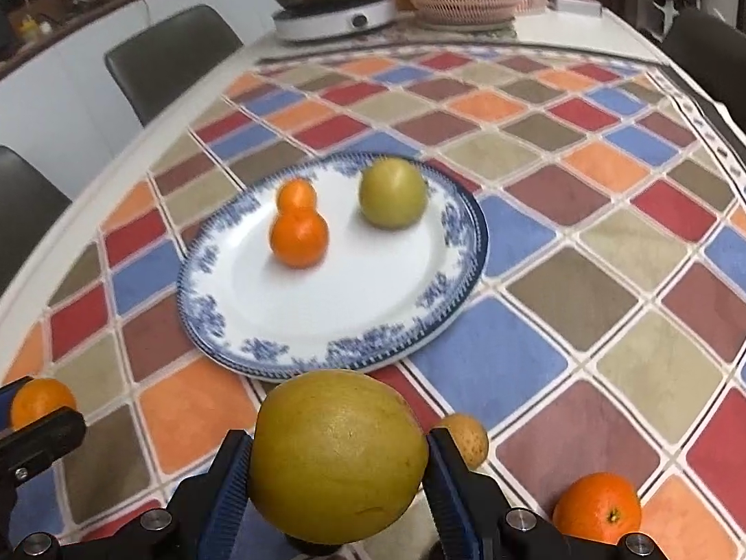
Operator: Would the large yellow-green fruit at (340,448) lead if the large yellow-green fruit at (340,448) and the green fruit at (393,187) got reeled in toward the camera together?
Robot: Yes.
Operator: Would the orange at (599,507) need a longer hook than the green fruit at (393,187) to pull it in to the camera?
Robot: No.
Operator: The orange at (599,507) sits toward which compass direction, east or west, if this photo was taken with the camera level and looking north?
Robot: East.
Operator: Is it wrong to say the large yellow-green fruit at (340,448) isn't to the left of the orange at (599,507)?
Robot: Yes.
